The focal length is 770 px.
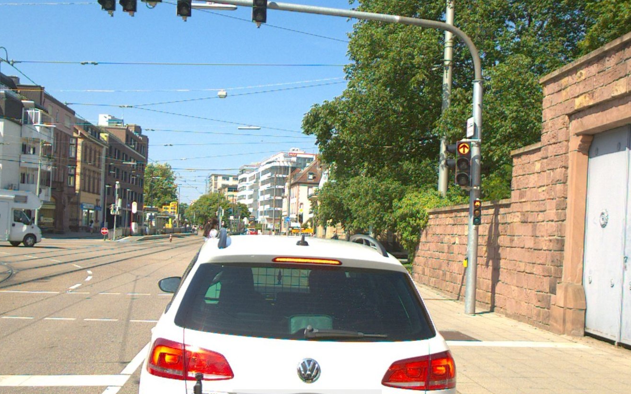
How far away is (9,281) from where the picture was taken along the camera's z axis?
19165mm

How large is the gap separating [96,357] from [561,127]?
25.9 ft

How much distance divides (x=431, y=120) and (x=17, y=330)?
1857 cm

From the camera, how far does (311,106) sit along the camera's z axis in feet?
92.6

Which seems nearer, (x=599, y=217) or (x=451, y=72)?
(x=599, y=217)

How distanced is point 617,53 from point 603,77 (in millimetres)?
493

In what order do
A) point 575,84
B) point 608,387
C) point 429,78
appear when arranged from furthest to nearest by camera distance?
point 429,78
point 575,84
point 608,387

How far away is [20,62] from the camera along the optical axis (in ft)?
64.5

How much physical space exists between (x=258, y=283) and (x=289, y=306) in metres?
0.28

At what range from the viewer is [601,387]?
7.35 metres

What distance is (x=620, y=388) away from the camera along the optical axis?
7.27 meters

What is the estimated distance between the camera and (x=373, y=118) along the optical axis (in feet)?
88.1

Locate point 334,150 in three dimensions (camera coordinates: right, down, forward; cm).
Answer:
(73, -169, 2946)

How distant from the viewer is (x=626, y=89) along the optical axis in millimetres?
10261

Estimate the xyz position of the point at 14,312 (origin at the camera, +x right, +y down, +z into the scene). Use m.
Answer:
(-5.05, 1.83, 12.57)

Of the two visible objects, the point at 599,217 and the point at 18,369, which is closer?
the point at 18,369

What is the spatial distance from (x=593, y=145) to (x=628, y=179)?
1.30 metres

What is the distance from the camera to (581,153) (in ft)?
38.9

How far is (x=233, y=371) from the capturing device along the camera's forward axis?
3622 mm

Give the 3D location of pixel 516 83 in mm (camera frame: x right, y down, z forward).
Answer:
(5270, -2850, 20651)

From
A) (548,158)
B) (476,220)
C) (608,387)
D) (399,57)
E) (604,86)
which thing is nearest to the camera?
(608,387)

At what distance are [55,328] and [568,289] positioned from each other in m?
7.58
